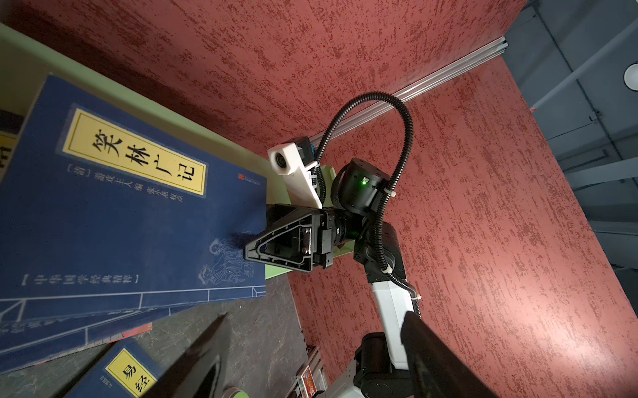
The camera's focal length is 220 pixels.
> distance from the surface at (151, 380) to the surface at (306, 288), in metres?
0.592 metres
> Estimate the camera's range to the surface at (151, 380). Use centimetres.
37.2 centimetres
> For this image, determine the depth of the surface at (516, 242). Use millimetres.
681 millimetres
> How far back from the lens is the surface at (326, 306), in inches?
34.7 inches
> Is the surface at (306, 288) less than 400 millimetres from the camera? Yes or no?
no
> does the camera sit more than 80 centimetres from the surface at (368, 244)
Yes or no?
no
